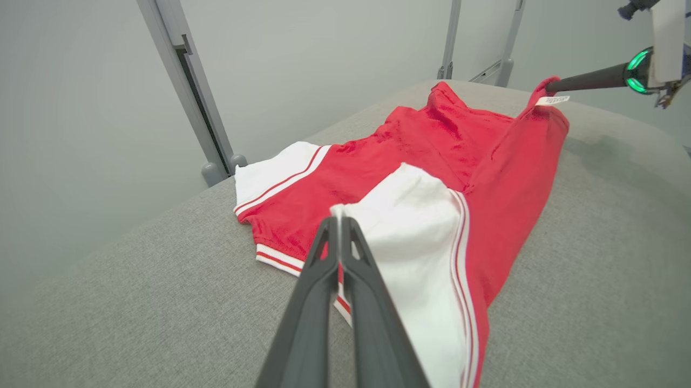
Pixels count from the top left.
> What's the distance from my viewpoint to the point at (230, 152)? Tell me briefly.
The depth of the point at (230, 152) is 62.8 centimeters.
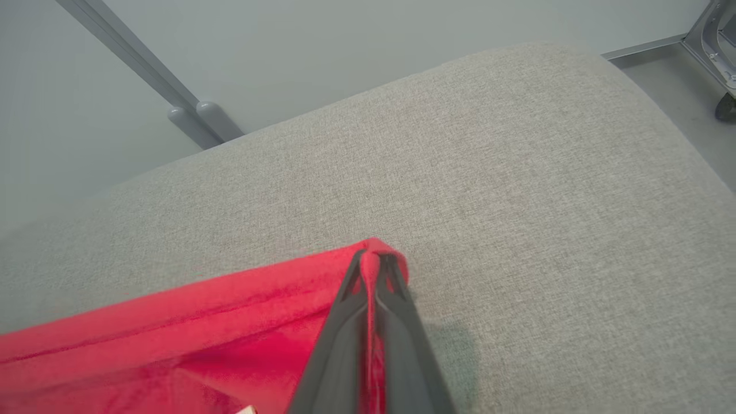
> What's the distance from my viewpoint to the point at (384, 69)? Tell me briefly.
The depth of the point at (384, 69) is 49.7 centimeters.
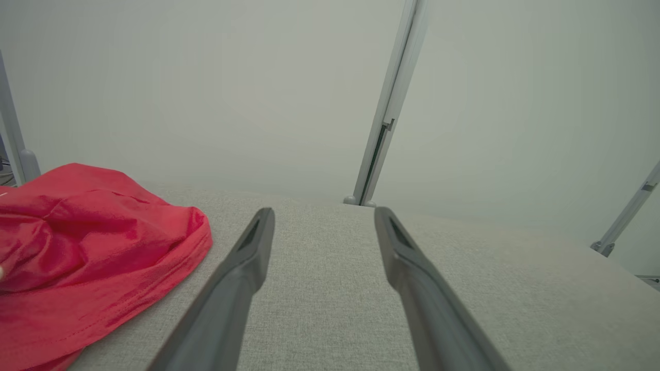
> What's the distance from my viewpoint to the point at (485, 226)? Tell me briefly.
The depth of the point at (485, 226) is 52.9 centimeters.
